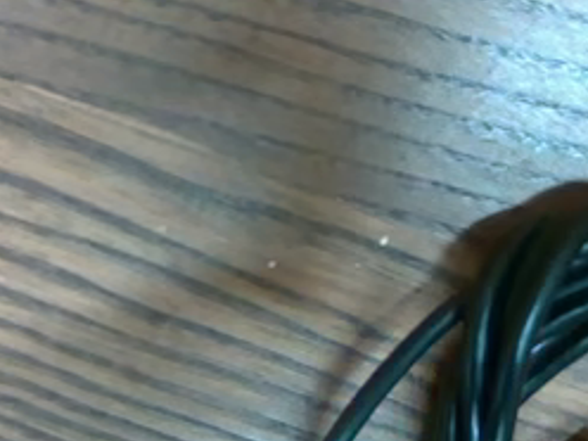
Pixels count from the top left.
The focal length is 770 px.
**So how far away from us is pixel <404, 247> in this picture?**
Depth: 13.4 cm.

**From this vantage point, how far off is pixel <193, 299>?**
Estimated at 13.9 cm.

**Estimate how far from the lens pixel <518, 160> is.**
I'd say 13.1 cm.

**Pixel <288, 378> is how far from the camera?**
Roughly 13.9 cm from the viewpoint.

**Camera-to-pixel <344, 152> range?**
Depth: 13.4 cm.

